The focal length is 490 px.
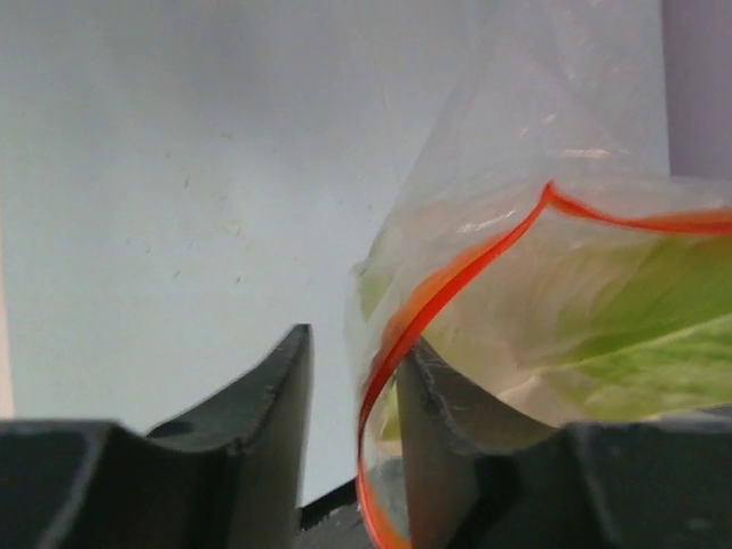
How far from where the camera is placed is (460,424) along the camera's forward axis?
0.245ft

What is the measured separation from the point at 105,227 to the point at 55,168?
0.115ft

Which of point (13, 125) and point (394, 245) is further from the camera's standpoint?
point (394, 245)

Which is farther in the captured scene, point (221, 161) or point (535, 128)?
point (535, 128)

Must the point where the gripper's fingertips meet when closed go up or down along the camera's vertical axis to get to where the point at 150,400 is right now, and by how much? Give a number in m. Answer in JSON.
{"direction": "down", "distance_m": 0.050}

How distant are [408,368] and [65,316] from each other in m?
0.203

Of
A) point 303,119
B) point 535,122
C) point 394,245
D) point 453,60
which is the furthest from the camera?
point 535,122

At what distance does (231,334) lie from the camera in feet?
0.954

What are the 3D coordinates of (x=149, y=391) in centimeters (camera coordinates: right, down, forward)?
(-11.8, 6.4, 26.5)

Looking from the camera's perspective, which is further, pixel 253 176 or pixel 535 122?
pixel 535 122

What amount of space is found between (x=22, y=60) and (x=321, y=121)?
162mm

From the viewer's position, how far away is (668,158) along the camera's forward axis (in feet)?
1.993

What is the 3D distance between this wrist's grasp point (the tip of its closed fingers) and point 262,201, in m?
0.172

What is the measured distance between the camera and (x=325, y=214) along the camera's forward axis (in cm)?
32.4

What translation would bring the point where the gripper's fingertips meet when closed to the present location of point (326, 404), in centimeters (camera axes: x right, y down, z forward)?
(-2.3, 6.9, 18.4)

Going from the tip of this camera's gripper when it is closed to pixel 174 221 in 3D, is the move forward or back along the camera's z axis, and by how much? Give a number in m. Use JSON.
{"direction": "forward", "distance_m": 0.119}

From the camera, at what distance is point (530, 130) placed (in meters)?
0.444

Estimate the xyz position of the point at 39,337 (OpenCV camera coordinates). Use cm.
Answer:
(-15.8, 3.1, 23.4)

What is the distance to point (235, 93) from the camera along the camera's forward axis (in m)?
0.284

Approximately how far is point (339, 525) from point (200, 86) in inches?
11.73

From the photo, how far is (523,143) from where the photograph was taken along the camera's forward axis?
0.440 meters

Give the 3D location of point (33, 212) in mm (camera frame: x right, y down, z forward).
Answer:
(-158, -30, 230)

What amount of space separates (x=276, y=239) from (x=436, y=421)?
24.1 centimetres

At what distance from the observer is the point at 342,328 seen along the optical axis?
0.337 meters

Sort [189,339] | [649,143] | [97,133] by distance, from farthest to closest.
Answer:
[649,143] > [189,339] > [97,133]

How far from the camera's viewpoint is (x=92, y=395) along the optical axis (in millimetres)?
248

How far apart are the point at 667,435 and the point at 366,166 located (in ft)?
1.051
